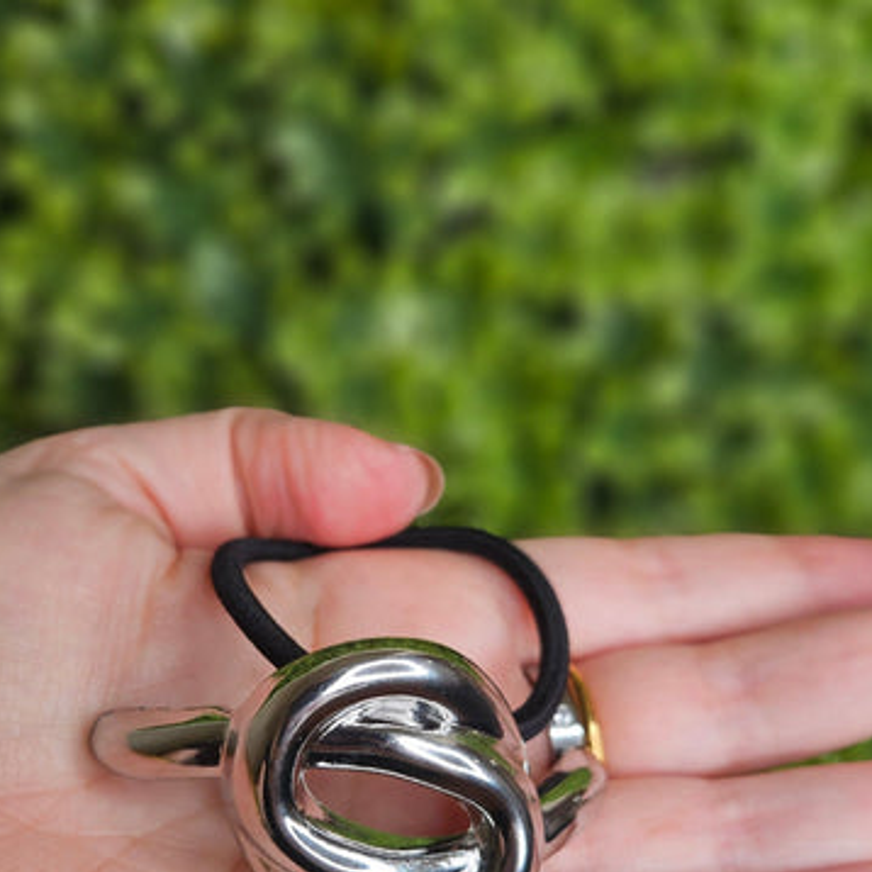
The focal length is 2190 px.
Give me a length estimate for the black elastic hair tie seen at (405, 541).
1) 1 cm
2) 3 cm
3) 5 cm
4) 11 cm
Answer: 3) 5 cm
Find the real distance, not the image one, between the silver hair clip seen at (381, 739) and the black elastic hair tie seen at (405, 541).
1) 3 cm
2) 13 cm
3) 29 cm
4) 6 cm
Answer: 4) 6 cm
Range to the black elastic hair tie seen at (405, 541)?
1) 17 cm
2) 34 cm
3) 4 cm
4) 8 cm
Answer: 2) 34 cm
